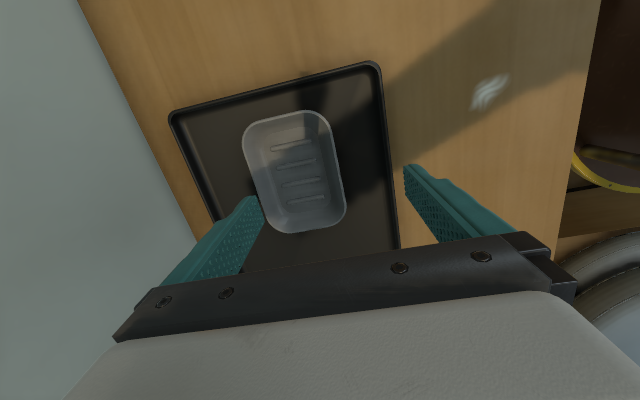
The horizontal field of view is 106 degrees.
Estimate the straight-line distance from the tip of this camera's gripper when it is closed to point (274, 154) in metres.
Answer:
0.101

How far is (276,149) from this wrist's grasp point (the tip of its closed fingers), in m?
0.097

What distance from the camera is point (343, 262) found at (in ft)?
0.241

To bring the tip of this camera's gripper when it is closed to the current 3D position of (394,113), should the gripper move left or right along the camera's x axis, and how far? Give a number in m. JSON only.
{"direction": "right", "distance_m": 0.067}

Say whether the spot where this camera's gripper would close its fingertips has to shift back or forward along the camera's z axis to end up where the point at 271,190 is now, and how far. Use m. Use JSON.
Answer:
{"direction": "forward", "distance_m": 0.086}

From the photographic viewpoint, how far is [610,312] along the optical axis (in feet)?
2.073

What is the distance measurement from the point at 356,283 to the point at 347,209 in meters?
0.223

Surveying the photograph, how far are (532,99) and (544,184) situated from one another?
0.096 metres

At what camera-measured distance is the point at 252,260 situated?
1.056 feet

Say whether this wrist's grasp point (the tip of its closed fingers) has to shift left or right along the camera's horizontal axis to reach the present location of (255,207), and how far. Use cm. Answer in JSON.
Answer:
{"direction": "left", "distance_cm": 5.5}

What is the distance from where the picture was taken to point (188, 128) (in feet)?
0.841

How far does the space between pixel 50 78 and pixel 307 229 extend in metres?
0.245

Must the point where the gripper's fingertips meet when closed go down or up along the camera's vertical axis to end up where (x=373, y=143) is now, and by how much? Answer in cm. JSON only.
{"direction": "up", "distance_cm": 5.5}

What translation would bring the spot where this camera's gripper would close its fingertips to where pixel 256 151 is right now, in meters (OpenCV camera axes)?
(-0.073, -0.046, 0.067)

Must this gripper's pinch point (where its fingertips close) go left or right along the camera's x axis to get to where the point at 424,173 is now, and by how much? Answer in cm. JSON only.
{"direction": "right", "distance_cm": 5.7}

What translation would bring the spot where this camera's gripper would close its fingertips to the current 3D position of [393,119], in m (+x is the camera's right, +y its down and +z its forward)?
(0.067, -0.078, 0.062)

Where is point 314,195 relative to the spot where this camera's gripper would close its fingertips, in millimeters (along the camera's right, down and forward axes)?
(-13, -1, 87)

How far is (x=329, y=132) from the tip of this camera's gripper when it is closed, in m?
0.073

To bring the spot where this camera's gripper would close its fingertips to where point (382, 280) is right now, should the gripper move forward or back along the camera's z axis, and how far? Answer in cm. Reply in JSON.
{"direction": "back", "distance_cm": 12.2}

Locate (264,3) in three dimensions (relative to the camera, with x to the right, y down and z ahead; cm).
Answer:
(-4.8, -17.2, 21.4)
